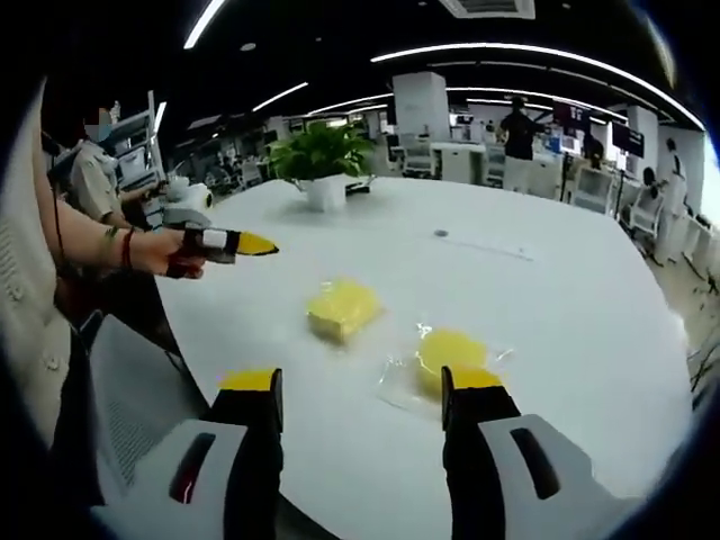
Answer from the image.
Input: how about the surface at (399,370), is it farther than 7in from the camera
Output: Yes.
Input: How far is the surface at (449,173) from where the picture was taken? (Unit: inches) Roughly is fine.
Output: Approx. 114in.
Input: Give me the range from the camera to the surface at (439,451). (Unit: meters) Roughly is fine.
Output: Approx. 0.18m.
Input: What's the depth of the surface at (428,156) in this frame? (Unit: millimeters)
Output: Approx. 3023mm.
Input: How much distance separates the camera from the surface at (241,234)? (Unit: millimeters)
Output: Approx. 270mm.
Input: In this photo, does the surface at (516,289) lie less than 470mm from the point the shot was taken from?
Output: Yes.
